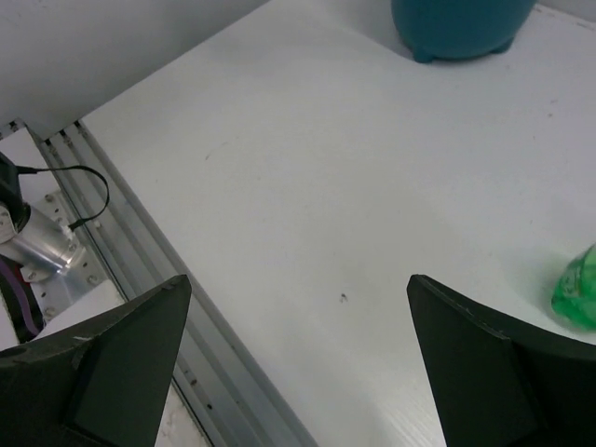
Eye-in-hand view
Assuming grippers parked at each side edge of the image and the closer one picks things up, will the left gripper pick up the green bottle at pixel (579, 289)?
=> no
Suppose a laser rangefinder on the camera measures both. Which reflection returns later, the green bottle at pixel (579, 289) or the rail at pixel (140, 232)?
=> the rail
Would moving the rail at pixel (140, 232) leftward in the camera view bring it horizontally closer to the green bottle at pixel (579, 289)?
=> no
